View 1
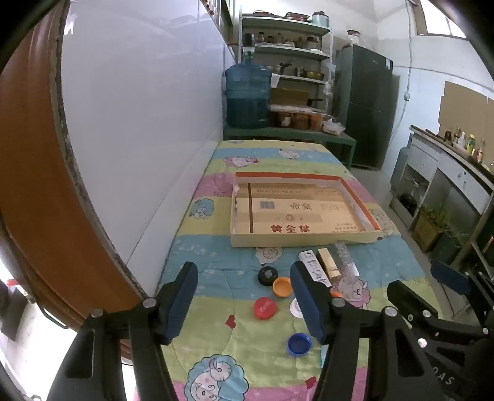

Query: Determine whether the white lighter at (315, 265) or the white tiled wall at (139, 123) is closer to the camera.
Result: white tiled wall
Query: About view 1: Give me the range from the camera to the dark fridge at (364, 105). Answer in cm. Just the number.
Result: 151.4
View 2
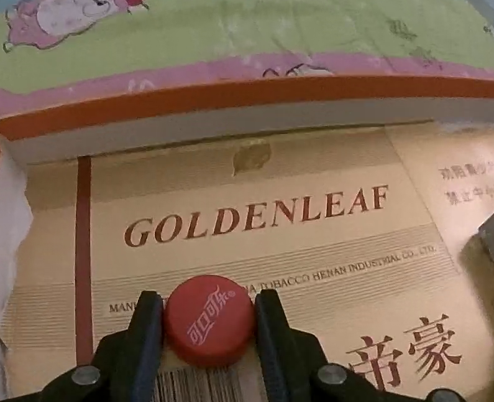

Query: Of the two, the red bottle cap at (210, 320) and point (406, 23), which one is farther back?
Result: point (406, 23)
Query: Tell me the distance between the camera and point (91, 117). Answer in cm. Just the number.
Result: 14.5
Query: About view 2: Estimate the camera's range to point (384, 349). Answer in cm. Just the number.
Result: 12.3
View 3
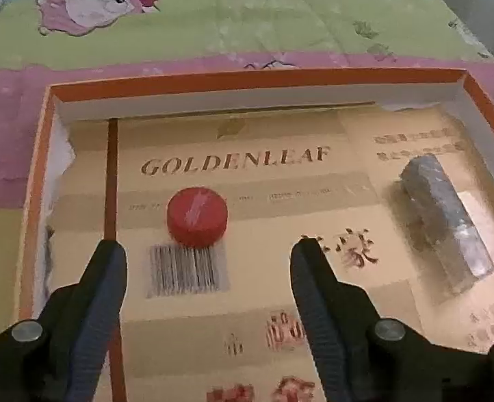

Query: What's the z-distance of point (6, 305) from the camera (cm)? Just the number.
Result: 18.1
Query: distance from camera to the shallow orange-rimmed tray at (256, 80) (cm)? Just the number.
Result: 25.5
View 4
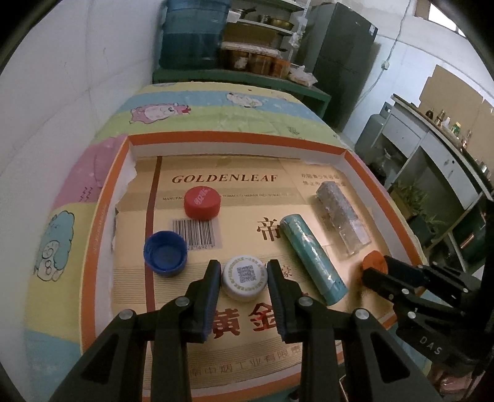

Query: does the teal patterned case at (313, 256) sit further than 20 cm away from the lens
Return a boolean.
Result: false
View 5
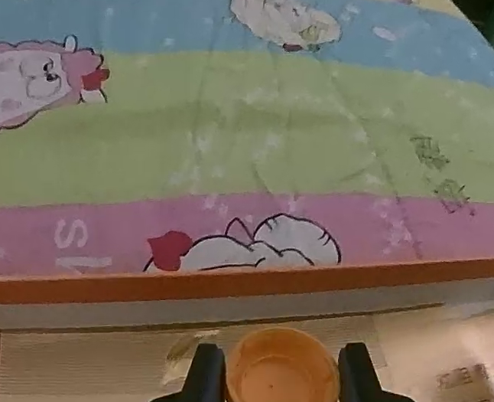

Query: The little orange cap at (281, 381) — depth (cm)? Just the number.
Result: 11.6
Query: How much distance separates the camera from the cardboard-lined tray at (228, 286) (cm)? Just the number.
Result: 15.3
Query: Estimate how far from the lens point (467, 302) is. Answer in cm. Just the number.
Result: 18.6
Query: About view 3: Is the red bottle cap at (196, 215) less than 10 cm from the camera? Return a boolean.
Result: false
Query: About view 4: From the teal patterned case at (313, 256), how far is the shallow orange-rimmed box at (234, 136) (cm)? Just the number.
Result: 15.4
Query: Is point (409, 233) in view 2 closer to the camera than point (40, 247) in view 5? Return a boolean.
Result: true
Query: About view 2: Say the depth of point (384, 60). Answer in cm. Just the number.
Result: 22.7
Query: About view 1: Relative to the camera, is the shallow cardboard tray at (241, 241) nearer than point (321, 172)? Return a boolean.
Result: true
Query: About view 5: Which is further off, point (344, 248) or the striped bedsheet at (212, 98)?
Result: striped bedsheet at (212, 98)
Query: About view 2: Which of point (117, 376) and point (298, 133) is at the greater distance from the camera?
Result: point (298, 133)
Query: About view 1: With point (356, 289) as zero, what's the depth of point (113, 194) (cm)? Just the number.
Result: -8.3
